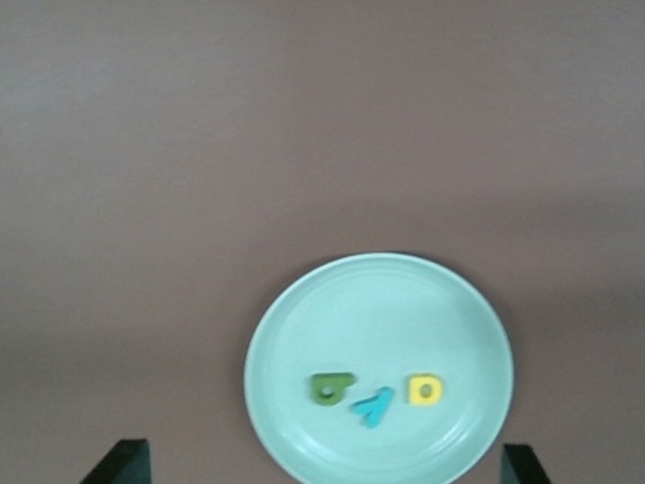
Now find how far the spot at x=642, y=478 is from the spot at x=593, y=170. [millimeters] around 262 millimeters
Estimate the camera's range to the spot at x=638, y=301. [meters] around 0.447 meters
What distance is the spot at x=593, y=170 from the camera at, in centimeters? around 43.1 centimeters
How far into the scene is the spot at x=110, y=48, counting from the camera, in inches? around 17.1 inches
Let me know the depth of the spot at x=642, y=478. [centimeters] around 47.3 centimeters
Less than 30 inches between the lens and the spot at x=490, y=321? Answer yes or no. yes
